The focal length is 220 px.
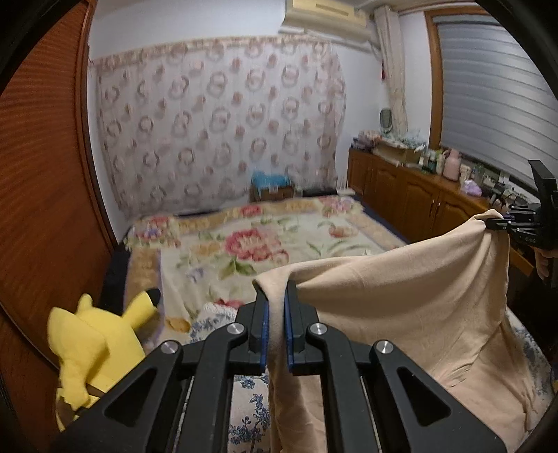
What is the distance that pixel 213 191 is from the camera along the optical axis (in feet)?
6.067

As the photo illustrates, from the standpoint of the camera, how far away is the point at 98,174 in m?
1.383

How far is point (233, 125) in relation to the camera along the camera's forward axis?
1640 millimetres

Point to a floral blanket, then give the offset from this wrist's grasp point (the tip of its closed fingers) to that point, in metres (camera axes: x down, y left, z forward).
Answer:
[258, 244], offset (0.024, 0.087, 0.846)

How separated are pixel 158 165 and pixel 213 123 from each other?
1.941 feet

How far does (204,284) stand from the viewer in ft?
2.431

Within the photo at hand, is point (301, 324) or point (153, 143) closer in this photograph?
point (301, 324)

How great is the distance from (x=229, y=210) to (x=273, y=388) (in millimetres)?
1210

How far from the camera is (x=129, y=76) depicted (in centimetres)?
109.2

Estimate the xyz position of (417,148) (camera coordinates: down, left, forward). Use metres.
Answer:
(-0.683, -1.155, 1.398)

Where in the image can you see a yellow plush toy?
[94, 345]

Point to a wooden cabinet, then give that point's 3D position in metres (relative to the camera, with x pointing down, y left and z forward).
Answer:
(411, 195), at (-0.277, -1.034, 1.403)

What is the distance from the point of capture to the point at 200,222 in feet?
3.758

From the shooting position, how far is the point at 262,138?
1.769 metres

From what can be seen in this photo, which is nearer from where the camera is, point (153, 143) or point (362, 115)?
point (153, 143)

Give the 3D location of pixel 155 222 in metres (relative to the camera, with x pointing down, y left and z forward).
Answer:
(-0.049, 0.679, 1.058)

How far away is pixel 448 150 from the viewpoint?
1.214 m

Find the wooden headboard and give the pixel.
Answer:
(42, 209)

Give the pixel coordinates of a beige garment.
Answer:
(401, 307)

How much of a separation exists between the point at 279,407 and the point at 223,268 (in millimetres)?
771

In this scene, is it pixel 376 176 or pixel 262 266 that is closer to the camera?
pixel 262 266

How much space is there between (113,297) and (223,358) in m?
0.795
